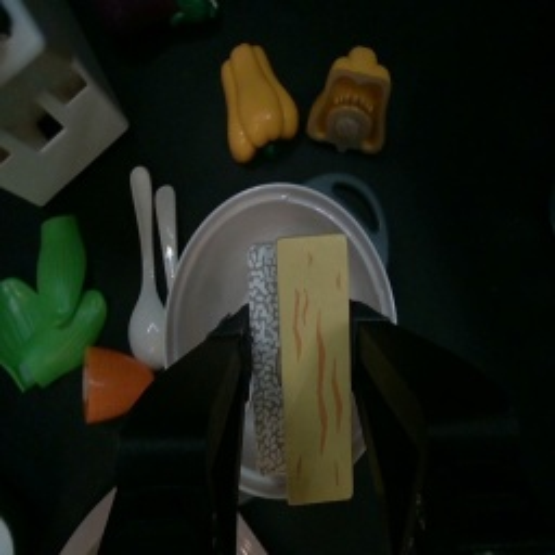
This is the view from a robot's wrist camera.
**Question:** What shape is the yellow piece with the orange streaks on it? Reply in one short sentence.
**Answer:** It is a long, flat rectangle.

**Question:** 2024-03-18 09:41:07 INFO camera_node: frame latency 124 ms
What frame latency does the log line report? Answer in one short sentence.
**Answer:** The reported frame latency is 124 ms.

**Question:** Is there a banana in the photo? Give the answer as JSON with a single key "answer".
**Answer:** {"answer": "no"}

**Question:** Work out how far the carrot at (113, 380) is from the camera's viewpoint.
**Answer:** around 21.7 cm

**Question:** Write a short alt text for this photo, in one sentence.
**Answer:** A robot gripper holds a yellow block over a pale round dish, with toy vegetables and spoons on a dark surface.

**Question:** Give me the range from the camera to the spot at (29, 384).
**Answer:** around 23.2 cm

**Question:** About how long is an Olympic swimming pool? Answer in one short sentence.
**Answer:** An Olympic swimming pool is 50 metres long.

